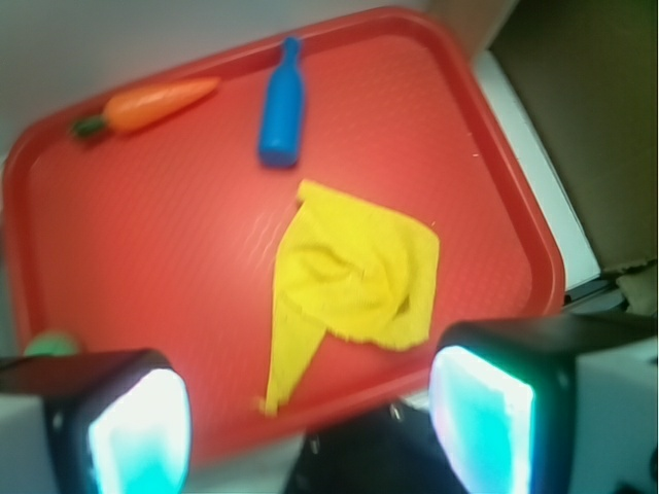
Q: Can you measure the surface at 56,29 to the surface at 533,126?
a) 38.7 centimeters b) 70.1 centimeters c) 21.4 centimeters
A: a
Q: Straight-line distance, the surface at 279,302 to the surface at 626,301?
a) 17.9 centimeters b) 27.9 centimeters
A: b
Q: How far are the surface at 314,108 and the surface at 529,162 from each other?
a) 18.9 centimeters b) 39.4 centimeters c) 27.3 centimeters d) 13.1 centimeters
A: a
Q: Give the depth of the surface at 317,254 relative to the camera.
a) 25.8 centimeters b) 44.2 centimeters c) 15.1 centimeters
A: a
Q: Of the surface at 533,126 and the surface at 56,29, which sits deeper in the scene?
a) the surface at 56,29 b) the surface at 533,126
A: b
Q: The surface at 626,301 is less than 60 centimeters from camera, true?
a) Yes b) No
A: a
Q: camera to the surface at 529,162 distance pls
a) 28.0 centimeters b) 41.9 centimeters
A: a
